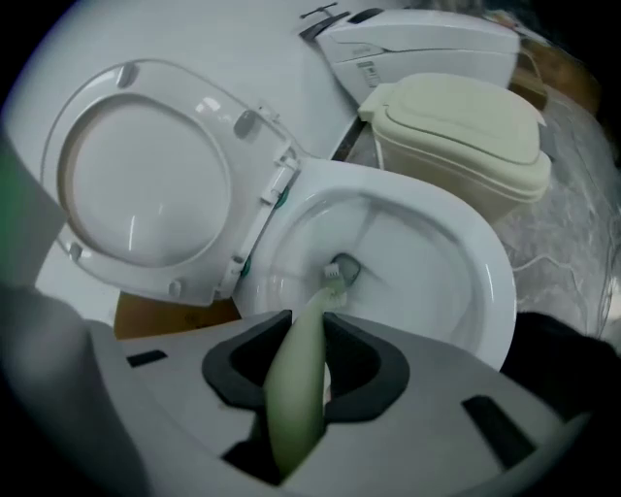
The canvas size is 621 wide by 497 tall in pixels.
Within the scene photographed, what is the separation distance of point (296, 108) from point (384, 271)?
1.941 feet

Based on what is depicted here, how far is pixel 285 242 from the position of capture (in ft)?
0.961

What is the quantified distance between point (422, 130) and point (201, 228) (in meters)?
0.350

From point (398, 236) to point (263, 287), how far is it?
263 mm

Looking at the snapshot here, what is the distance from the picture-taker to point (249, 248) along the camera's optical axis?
27.3 centimetres

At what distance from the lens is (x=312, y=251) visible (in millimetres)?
336

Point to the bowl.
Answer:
(486, 261)

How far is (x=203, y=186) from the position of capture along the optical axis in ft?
0.595

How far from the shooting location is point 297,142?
0.482 meters

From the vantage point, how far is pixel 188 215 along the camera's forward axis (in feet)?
0.604

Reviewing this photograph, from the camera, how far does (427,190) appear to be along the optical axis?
13.4 cm

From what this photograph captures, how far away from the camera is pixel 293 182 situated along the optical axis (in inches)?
10.36

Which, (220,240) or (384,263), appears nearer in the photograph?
(220,240)

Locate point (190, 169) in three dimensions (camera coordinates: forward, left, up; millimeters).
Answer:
(160, 170, 106)

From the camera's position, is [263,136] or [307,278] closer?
[263,136]

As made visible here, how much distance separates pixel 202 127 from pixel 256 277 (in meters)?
0.264

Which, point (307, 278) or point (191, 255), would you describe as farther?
point (307, 278)

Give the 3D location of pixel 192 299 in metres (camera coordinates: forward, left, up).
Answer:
(0.225, 0.224, -0.105)

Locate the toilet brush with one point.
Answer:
(301, 380)
